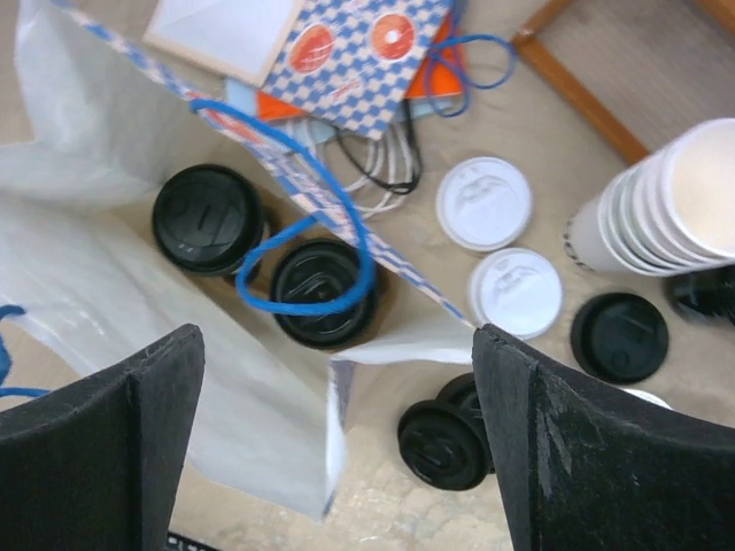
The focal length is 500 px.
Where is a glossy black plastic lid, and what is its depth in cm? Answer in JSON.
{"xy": [440, 442], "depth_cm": 43.6}
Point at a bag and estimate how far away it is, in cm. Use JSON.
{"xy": [17, 207], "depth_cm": 31.0}
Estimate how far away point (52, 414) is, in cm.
8.1
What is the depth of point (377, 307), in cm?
39.4
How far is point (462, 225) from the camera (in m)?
0.476
